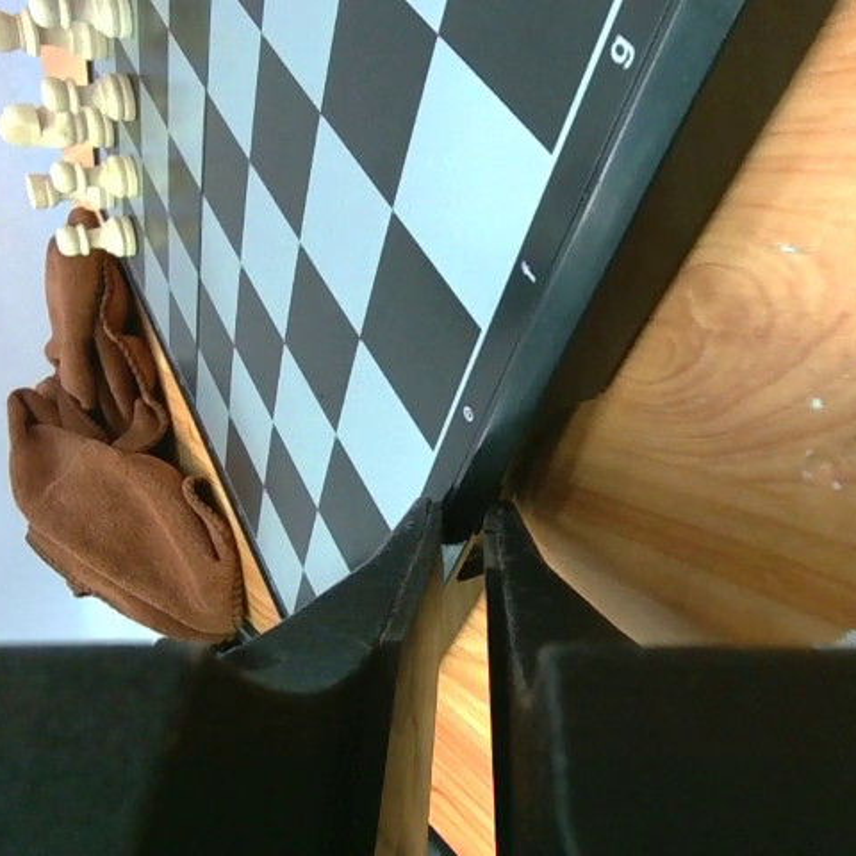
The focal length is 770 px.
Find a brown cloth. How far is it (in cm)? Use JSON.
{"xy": [131, 534], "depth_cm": 37.2}
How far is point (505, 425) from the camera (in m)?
0.13
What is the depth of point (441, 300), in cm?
14.0
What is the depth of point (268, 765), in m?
0.05
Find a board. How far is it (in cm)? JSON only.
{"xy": [371, 138], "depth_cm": 15.2}
